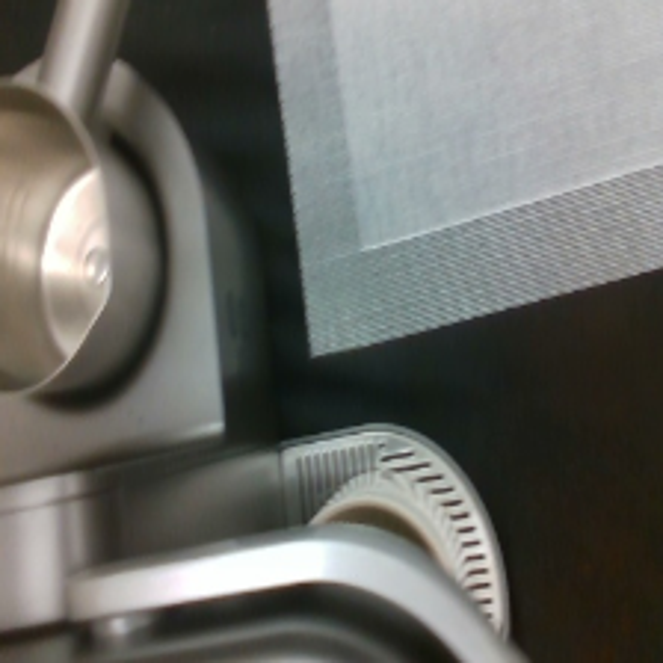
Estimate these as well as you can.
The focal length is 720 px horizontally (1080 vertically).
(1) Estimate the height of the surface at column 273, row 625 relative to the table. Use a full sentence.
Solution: Relative to the table, the height of the surface at column 273, row 625 is 0.296 m.
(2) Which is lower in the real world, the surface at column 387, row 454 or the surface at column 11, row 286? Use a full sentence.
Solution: Of the surface at column 387, row 454 and the surface at column 11, row 286, the surface at column 387, row 454 is lower.
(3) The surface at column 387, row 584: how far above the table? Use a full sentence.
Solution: Measured up from the table, the surface at column 387, row 584 is at 0.292 m.
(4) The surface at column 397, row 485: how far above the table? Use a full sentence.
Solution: Measured up from the table, the surface at column 397, row 485 is at 0.036 m.
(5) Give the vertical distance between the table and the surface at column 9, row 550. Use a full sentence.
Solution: Measured up from the table, the surface at column 9, row 550 is at 0.267 m.
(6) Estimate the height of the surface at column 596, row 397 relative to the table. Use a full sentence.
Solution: Measured up from the table, the surface at column 596, row 397 is at 0.000 m.
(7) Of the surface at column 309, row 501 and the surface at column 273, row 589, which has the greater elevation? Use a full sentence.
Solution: The one that's higher is the surface at column 273, row 589.
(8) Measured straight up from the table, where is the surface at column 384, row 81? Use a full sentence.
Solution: The surface at column 384, row 81 is 0.000 m above the table.
